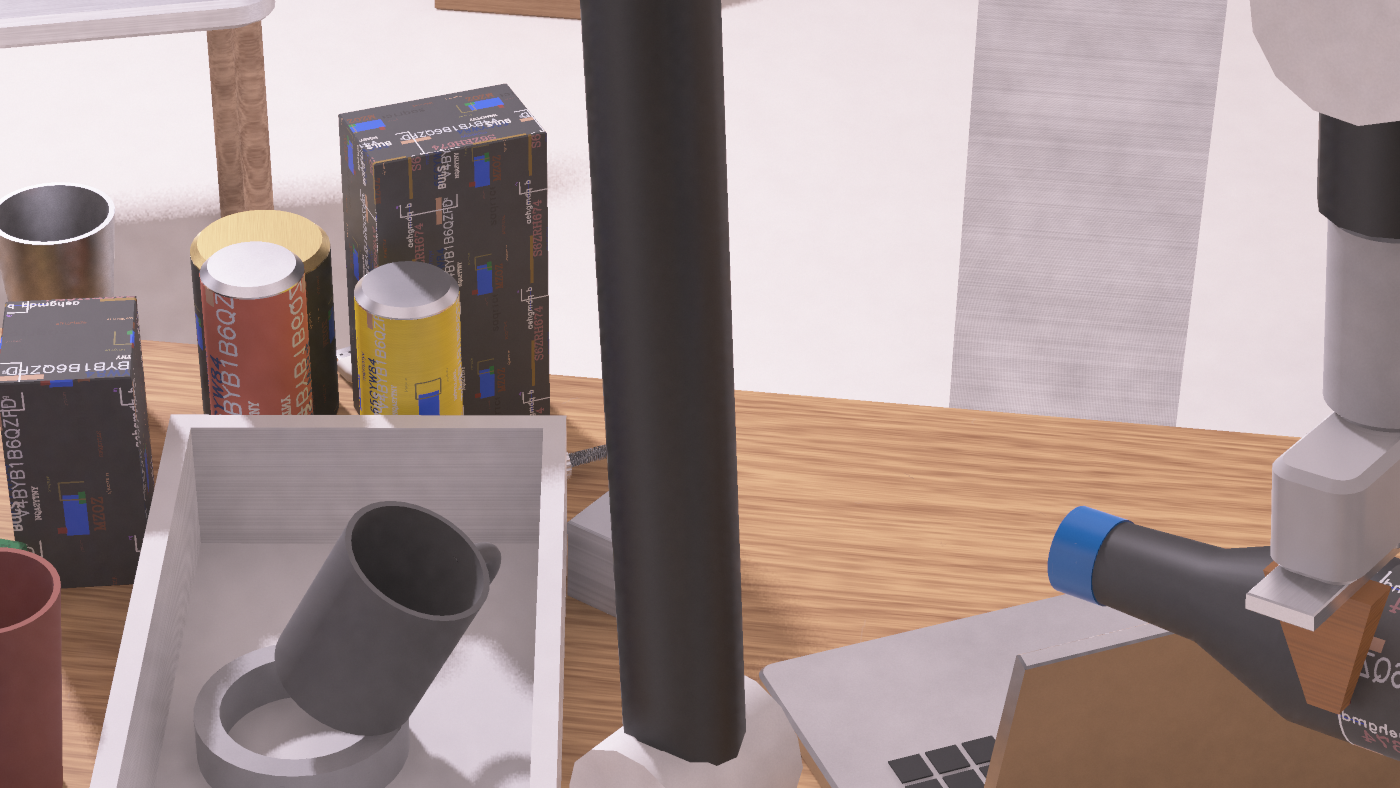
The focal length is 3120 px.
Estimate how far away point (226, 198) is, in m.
3.434
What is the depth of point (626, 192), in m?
1.080
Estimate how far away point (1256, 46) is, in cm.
385.7
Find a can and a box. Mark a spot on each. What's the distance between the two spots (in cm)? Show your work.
Can: at (256, 331), depth ≈ 157.9 cm
Box: at (462, 223), depth ≈ 161.6 cm
Difference across the image ≈ 11.6 cm
Depth difference = 161.6 - 157.9 = 3.7 cm
Straight-line distance = √(difference across the image² + depth difference²) = √(11.6² + 3.7²) = 12.2 cm
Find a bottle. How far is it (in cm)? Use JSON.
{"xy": [1219, 618], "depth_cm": 98.8}
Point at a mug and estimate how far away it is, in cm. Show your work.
Position in the image: (372, 638)
Edge pixels: (321, 721), (443, 517)
Apparent size = √((443 - 321)² + (721 - 517)²) = 238 px
Physical size ≈ 10.8 cm
Depth = focal length · physical size / apparent size = 3120 · 10.8 / 238 = 141.6 cm
